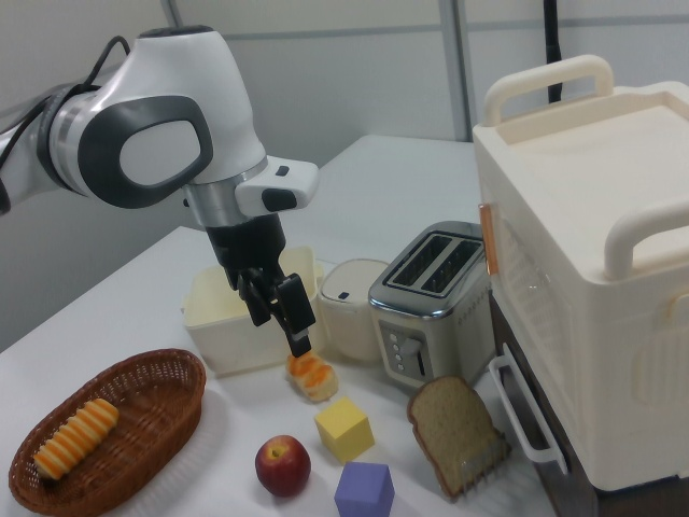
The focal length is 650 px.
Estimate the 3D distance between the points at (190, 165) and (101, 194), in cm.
7.5
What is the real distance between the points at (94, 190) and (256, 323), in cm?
29.2
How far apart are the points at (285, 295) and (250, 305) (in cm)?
12.7
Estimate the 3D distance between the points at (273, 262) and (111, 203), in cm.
17.8
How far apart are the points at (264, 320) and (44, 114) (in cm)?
32.8
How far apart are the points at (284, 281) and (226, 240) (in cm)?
7.0
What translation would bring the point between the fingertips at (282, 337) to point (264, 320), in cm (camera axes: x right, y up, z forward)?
-2.5, 1.7, 3.2
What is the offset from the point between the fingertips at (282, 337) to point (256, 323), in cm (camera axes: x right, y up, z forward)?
-3.3, 1.3, 2.7
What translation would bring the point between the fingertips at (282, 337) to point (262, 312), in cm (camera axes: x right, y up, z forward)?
-2.7, 2.6, 2.7
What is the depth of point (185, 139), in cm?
54.8
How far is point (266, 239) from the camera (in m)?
0.651
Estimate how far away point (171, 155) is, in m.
0.543
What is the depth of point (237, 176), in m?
0.605
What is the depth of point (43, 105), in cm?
60.0
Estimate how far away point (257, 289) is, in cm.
68.0
